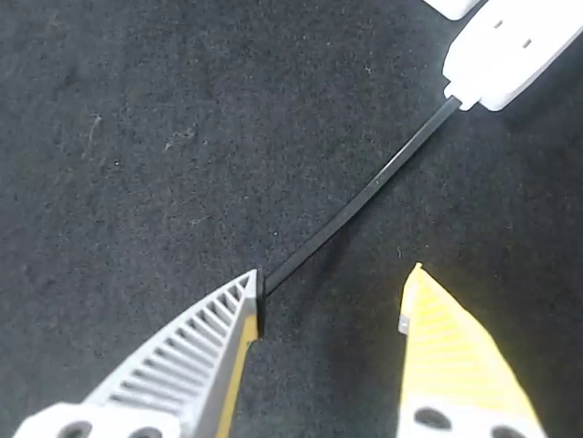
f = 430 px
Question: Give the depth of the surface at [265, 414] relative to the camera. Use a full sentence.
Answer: The camera sees the surface at [265, 414] at a depth of 0.150 meters.

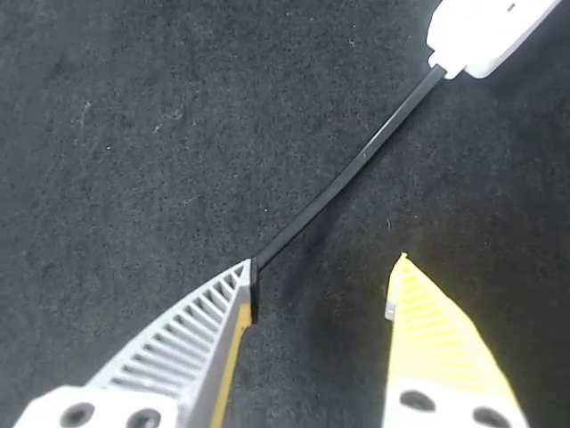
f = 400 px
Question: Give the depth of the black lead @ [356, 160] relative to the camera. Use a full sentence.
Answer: The camera sees the black lead @ [356, 160] at a depth of 0.152 meters.

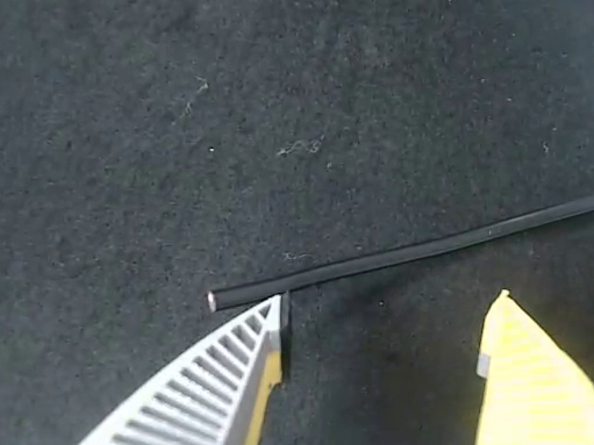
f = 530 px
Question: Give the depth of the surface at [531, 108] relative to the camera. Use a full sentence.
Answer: The camera sees the surface at [531, 108] at a depth of 0.174 meters.

